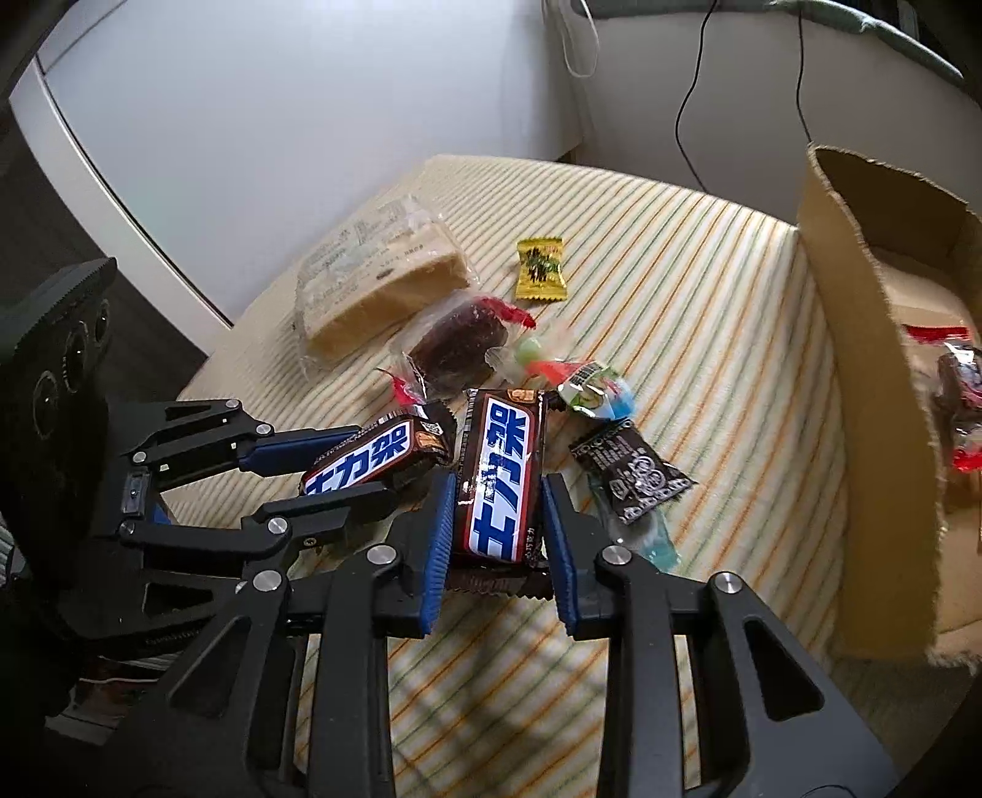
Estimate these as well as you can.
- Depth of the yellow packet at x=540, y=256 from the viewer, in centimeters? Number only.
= 20.6
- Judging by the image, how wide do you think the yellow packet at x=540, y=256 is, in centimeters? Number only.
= 2.4
